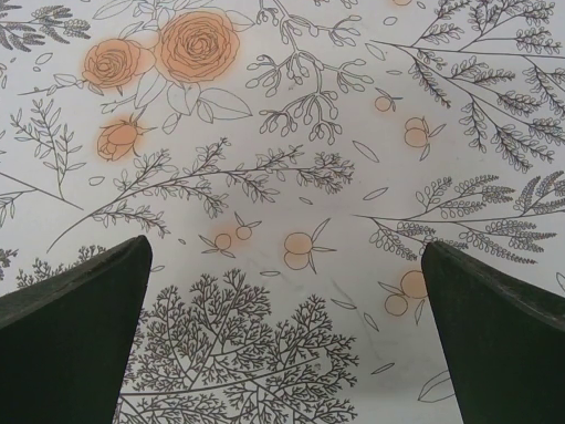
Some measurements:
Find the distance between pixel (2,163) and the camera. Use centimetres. about 19.5 cm
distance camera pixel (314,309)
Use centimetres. about 16.8 cm
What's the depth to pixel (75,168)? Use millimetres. about 191 mm
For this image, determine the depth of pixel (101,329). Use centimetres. about 11.4 cm
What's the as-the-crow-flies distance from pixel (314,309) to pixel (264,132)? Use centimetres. about 7.6 cm
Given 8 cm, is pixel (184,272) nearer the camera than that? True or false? false
